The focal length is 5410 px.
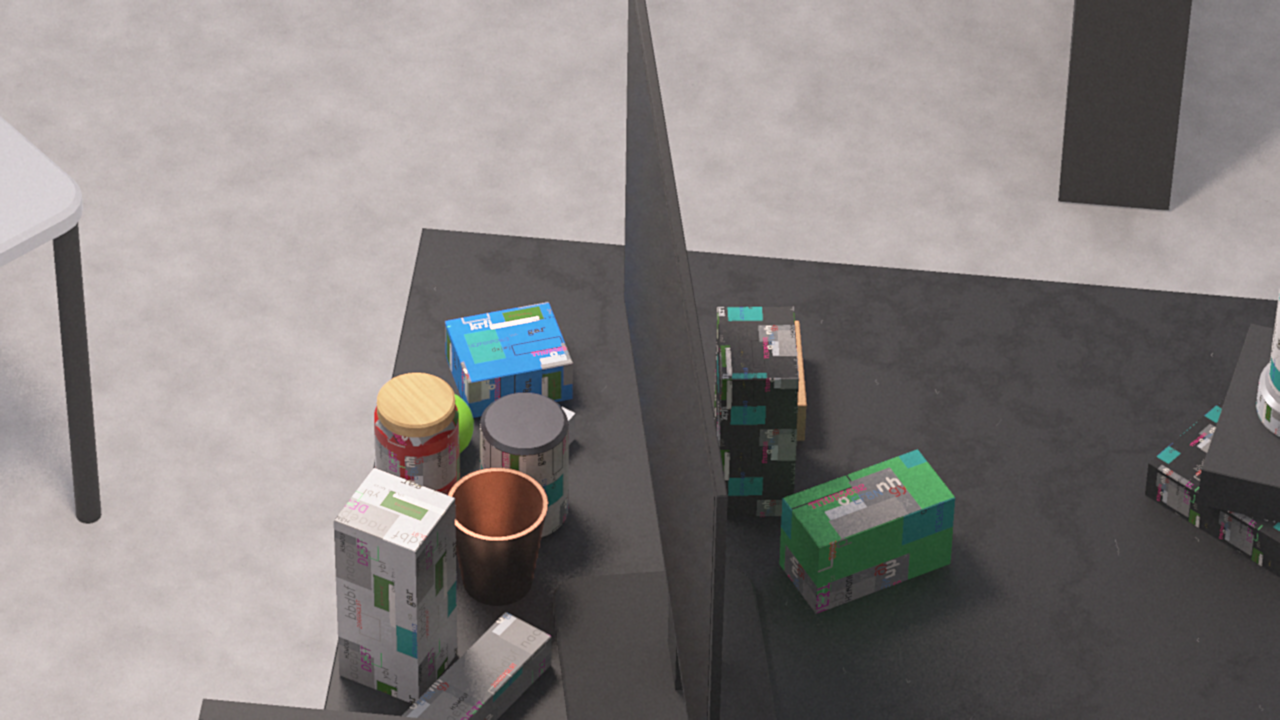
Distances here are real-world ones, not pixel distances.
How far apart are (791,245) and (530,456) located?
168.1cm

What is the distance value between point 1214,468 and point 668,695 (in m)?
0.50

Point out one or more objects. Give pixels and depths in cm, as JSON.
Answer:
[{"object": "box", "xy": [866, 531], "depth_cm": 448.3}, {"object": "can", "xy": [530, 447], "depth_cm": 450.5}]

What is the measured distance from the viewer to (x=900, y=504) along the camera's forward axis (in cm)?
450.4

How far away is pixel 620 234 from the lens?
6.16 meters

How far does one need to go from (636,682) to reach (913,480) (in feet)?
0.96

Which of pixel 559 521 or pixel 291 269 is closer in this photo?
pixel 559 521

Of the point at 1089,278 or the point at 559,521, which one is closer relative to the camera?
the point at 559,521

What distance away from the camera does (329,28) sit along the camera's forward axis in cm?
641.4

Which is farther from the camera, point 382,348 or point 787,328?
point 382,348

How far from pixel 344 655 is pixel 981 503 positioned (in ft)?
1.89

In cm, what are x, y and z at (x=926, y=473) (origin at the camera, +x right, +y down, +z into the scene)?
(24.0, 9.5, 453.0)

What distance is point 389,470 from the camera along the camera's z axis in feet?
14.82

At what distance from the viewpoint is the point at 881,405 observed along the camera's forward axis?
15.430 ft

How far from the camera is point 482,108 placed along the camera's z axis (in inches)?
248.61

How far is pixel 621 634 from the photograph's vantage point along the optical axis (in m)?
4.49

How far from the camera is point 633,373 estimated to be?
472.8 centimetres

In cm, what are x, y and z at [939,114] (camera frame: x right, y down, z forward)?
(35.0, -28.7, 631.8)
